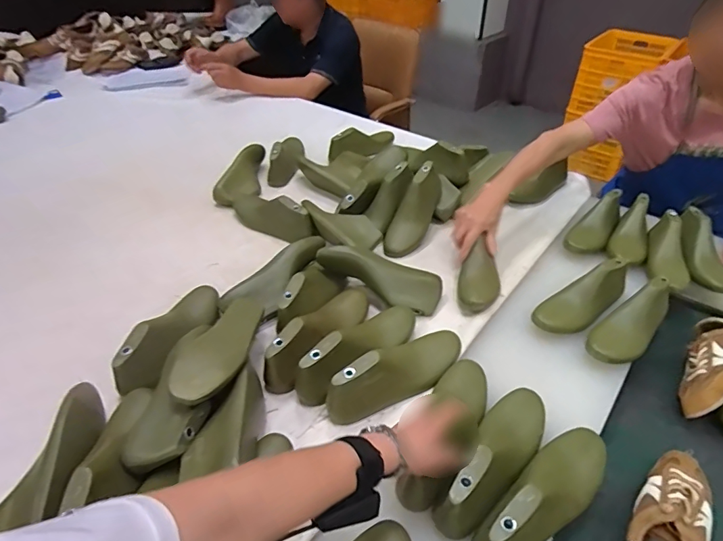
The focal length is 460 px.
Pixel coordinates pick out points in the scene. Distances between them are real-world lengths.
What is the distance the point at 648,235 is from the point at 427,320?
60.9 cm

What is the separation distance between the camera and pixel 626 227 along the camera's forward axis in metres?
1.003

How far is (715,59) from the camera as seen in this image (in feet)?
2.911

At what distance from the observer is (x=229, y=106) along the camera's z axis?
163.5cm

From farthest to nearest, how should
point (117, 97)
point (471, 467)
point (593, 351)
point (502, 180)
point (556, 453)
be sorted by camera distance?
point (117, 97)
point (502, 180)
point (593, 351)
point (556, 453)
point (471, 467)

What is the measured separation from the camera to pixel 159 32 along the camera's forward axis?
194.7 cm

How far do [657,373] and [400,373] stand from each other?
496 mm

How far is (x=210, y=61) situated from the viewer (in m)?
1.545

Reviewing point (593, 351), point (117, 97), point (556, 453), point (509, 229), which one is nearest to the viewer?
point (556, 453)

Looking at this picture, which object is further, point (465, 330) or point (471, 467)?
point (465, 330)

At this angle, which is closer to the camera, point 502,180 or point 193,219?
point 502,180

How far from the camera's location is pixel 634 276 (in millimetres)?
950

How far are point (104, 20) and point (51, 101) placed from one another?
0.456m

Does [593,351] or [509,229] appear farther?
[509,229]

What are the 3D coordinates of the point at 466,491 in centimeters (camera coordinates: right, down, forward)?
(12.1, 25.5, 52.0)

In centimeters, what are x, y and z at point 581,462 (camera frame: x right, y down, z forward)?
(29.0, 25.4, 58.9)

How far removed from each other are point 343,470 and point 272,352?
29.9 cm

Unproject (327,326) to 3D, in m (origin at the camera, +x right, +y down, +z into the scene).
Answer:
(-0.053, 0.090, 0.733)

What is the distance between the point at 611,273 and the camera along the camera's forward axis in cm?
84.0

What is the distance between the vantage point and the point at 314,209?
3.313 feet

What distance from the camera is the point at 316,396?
69.2 centimetres

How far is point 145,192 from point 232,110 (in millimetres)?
566

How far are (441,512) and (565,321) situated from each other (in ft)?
1.411
